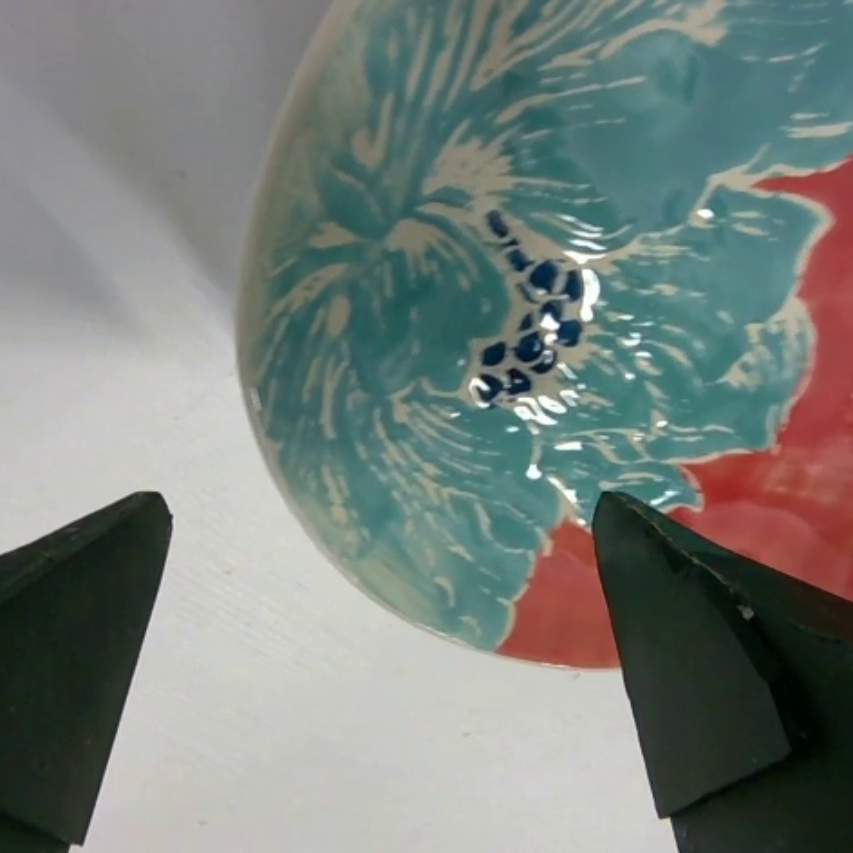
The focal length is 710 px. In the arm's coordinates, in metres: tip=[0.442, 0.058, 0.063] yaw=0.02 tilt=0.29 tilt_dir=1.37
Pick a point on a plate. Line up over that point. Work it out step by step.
Plate: at (586, 239)
Spot straight below the gripper: (374, 460)
Error right in the image ≈ 0.048 m
Error up in the image ≈ 0.045 m
Image right, in the arm's axes = (cos(yaw), sin(yaw)) = (cos(0.02), sin(0.02)) = (1.000, 0.020)
Image up, in the arm's axes = (-sin(yaw), cos(yaw)) = (-0.020, 1.000)
Move = error right · image right + error up · image up = 0.048 · (1.000, 0.020) + 0.045 · (-0.020, 1.000) = (0.047, 0.046) m
Target = tip + move = (0.442, 0.058) + (0.047, 0.046) = (0.489, 0.104) m
Distance to move = √(0.047² + 0.046²) = 0.066 m
Lined up before the move (within 0.02 m)? 0.066 ≥ 0.02, so no
